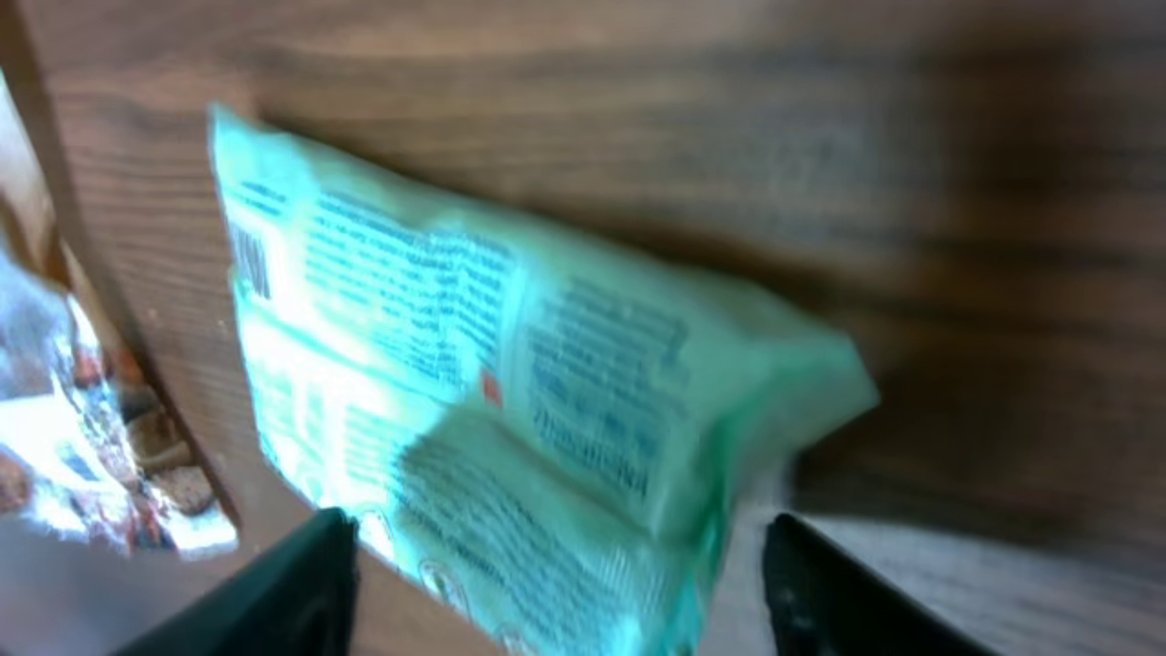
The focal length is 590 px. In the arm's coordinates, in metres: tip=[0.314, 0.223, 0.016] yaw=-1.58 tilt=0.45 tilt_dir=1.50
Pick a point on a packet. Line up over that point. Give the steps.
Packet: at (523, 383)
Going straight down, the gripper lands at: (576, 541)
Error right in the picture ≈ -0.010 m
Error up in the picture ≈ 0.025 m
Picture right, in the arm's axes = (cos(yaw), sin(yaw)) = (cos(-1.58), sin(-1.58)) = (-0.009, -1.000)
Picture up, in the arm's axes = (-sin(yaw), cos(yaw)) = (1.000, -0.009)
Move = error right × picture right + error up × picture up = -0.010 × (-0.009, -1.000) + 0.025 × (1.000, -0.009) = (0.025, 0.010) m
Target = tip + move = (0.314, 0.223) + (0.025, 0.010) = (0.339, 0.233) m
Distance to move = √(0.025² + 0.010²) = 0.027 m
Lined up before the move (within 0.02 m)? 0.027 ≥ 0.02, so no
